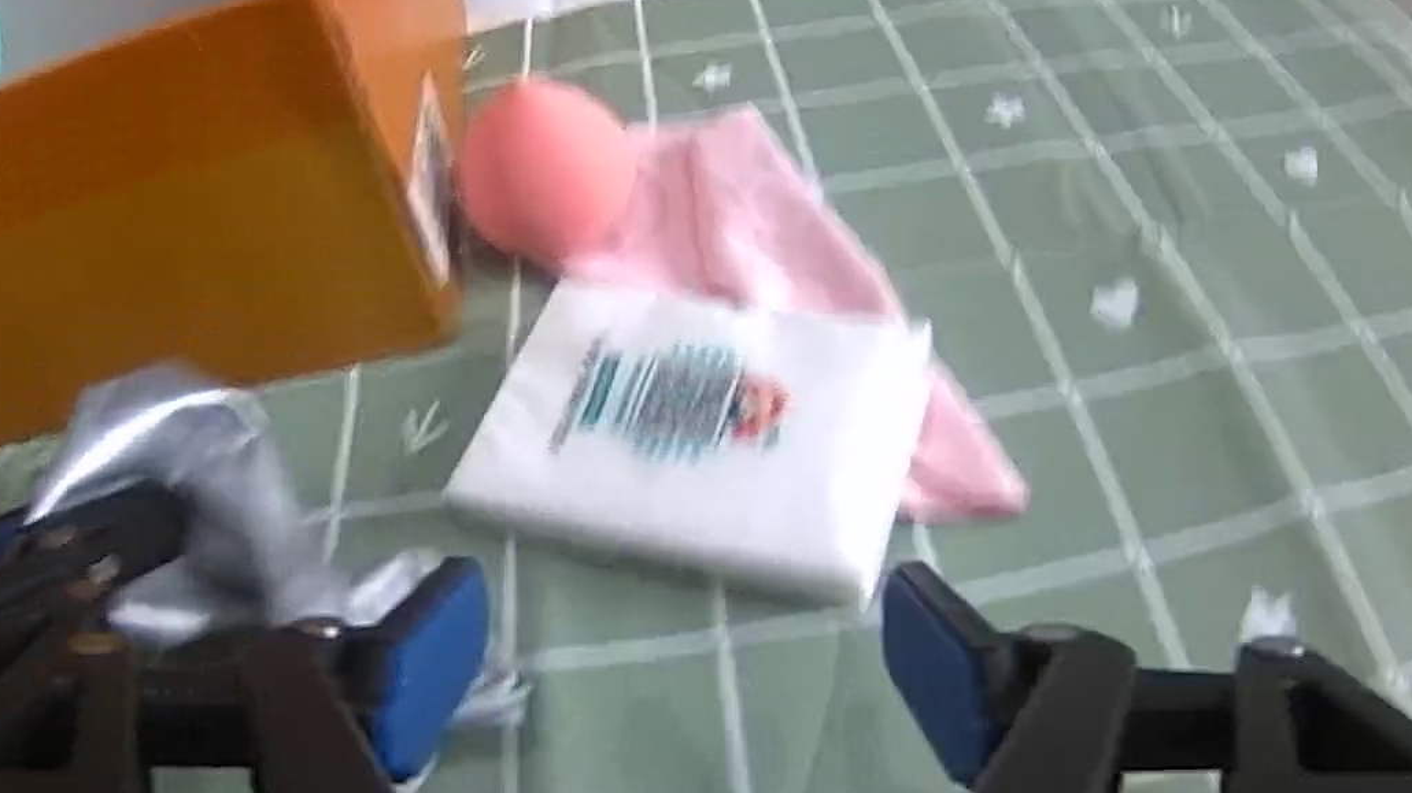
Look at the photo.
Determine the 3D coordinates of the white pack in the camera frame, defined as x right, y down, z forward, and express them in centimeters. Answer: (0.5, 2.1, 22.1)
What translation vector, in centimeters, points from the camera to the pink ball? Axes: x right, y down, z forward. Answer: (-3.8, -4.9, 27.3)
